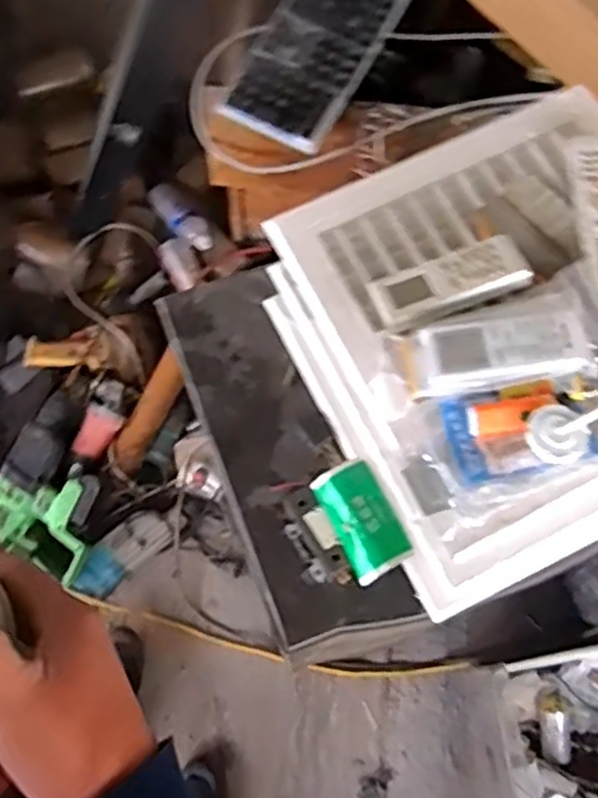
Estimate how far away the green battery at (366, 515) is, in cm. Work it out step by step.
Edges: (334, 468), (388, 571)
Real size across the line of sight: about 8.8 cm
Size in pixels = sqrt((388 - 334)^2 + (571 - 468)^2) = 116 px
Focal length: about 750 px
Depth = focal length * real size / size in pixels = 750 * 8.8 / 116 = 56.9 cm
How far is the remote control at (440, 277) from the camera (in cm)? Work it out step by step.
Edges: (376, 312), (524, 257)
Real size across the line of sight: about 12.7 cm
Size in pixels = sqrt((524 - 376)^2 + (312 - 257)^2) = 158 px
Depth = focal length * real size / size in pixels = 750 * 12.7 / 158 = 60.3 cm
